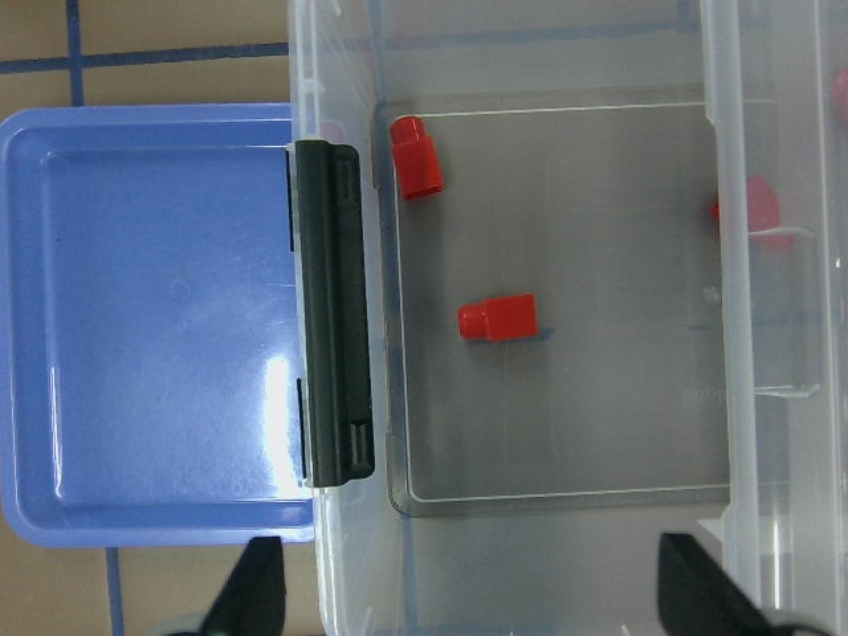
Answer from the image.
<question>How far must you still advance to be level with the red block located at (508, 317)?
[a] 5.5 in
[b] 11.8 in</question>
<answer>[b]</answer>
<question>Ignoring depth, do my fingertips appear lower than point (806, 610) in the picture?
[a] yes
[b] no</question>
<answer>[b]</answer>
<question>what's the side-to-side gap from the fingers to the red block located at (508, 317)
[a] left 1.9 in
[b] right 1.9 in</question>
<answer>[b]</answer>
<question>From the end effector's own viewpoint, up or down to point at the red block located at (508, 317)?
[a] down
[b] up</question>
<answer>[b]</answer>
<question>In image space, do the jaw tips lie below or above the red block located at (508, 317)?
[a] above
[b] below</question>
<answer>[b]</answer>
